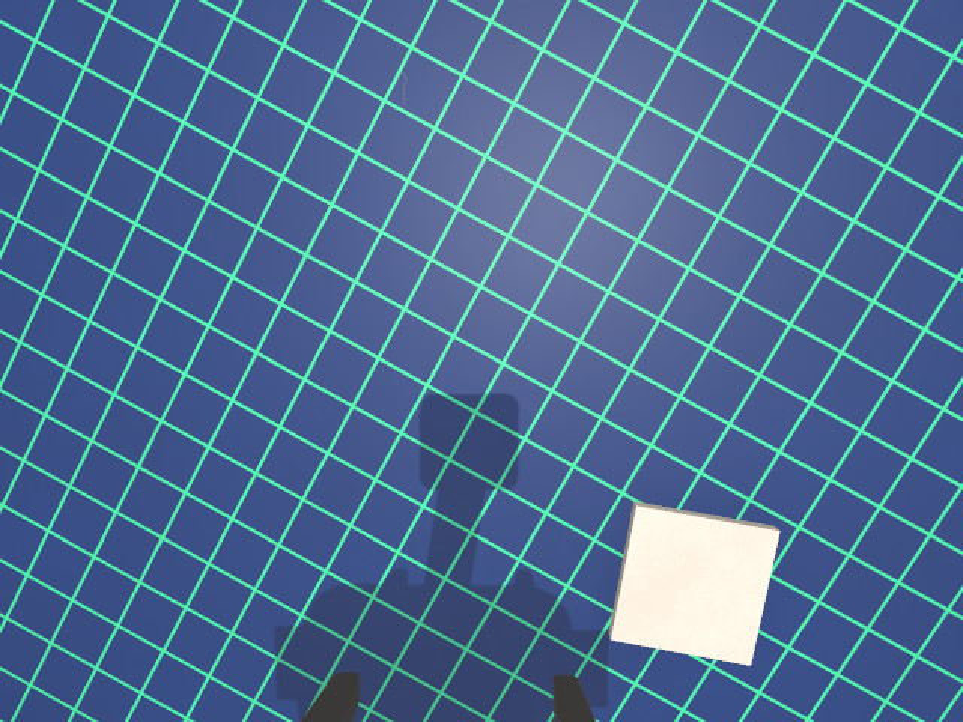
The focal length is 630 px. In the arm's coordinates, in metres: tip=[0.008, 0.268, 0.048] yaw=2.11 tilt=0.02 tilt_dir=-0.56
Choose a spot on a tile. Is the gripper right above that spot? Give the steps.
Tile: pixel (692, 582)
Spot straight below the gripper: (484, 507)
Gap right in the image ≈ 0.073 m
Gap up in the image ≈ -0.025 m
Image right, in the arm's axes = (cos(yaw), sin(yaw)) = (cos(2.11), sin(2.11)) = (-0.513, 0.858)
Image up, in the arm's axes = (-sin(yaw), cos(yaw)) = (-0.858, -0.513)
Move = gap right × image right + gap up × image up = 0.073 × (-0.513, 0.858) + (-0.025) × (-0.858, -0.513) = (-0.016, 0.075) m
Goal = tip + move = (0.008, 0.268) + (-0.016, 0.075) = (-0.008, 0.343) m
Distance to move = √((-0.016)² + 0.075²) = 0.077 m
Lined up (within 0.02 m)? 0.077 ≥ 0.02, so no
